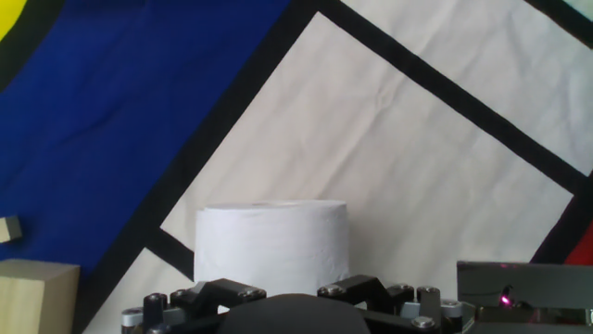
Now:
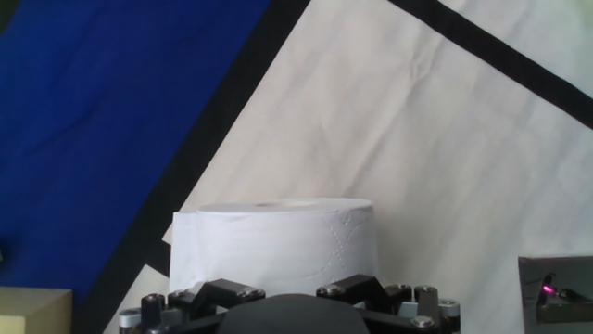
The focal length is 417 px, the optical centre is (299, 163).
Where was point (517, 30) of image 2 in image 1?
[467, 73]
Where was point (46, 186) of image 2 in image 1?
[65, 176]
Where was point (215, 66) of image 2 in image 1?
[215, 85]
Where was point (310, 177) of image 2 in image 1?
[289, 183]
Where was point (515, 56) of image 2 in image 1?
[463, 94]
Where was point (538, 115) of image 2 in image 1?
[479, 144]
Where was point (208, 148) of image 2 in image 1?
[205, 153]
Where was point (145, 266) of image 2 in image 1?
[144, 249]
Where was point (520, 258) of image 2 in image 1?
[458, 262]
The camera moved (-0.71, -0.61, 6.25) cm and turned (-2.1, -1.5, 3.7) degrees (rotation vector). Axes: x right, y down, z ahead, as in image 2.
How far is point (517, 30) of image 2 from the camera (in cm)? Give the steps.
Same point in image 1: (467, 73)
Lens distortion: small
Without the rotation = (467, 73) rotated by (2.1, 1.5, -3.7) degrees = (475, 45)
Shift in x = 475 - 517 = -42 px
Pixels from centre = 475 - 299 = 176 px
Depth = (focal length * move right - pixels from centre * move ahead) / shift = (417 * (-0.71) - 176 * 6.25) / (-42) = (-296.07 - 1100) / (-42) = -1396.07 / (-42) = 33.2 cm
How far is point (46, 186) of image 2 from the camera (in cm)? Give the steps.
Same point in image 1: (65, 176)
Lens distortion: small
Without the rotation = (65, 176) rotated by (2.1, 1.5, -3.7) degrees = (80, 175)
Shift in x = 80 - 46 = 34 px
Pixels from centre = 80 - 299 = -219 px
Depth = (focal length * move right - pixels from centre * move ahead) / shift = (417 * (-0.71) - (-219) * 6.25) / 34 = (-296.07 - (-1368.75)) / 34 = 1072.68 / 34 = 31.5 cm
